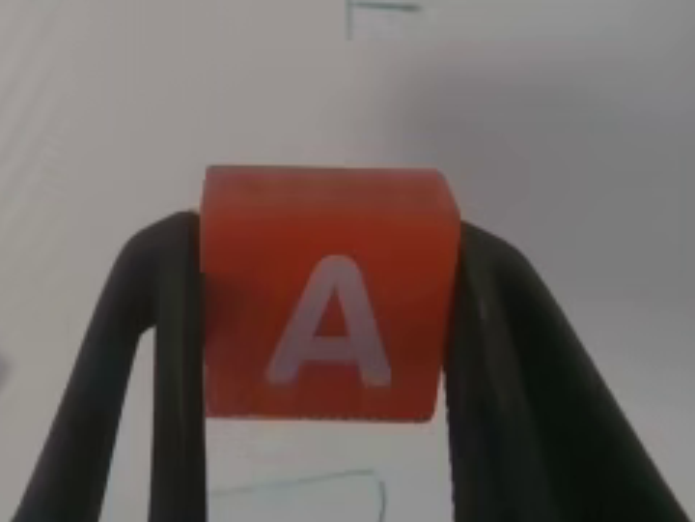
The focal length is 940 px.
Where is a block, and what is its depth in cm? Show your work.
Location: (325, 303)
Endpoints: (326, 418), (331, 168)
Apparent size = √((331 - 326)² + (418 - 168)²) = 250 px
Physical size ≈ 3.2 cm
Depth = focal length · physical size / apparent size = 940 · 3.2 / 250 = 12.0 cm
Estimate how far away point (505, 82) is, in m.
0.178
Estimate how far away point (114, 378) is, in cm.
10.1
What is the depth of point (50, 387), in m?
0.212
